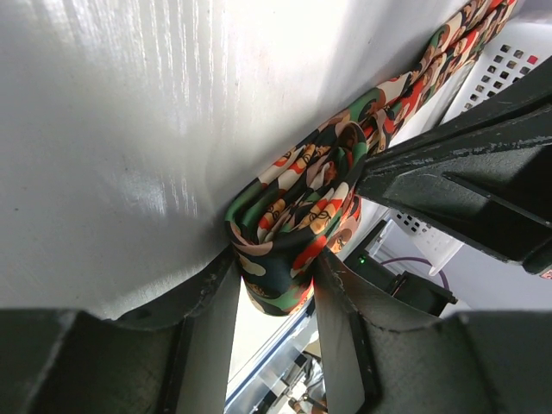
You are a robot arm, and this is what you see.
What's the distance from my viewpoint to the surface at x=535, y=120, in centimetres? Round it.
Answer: Roughly 12 cm from the viewpoint.
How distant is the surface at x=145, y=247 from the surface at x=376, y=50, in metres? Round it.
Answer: ~0.12 m
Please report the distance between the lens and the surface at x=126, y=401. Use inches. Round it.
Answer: Estimated at 2 in.
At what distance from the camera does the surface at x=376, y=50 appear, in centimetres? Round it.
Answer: Close to 15 cm.
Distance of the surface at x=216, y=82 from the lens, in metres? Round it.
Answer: Depth: 0.08 m.
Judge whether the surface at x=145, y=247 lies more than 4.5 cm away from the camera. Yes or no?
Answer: yes
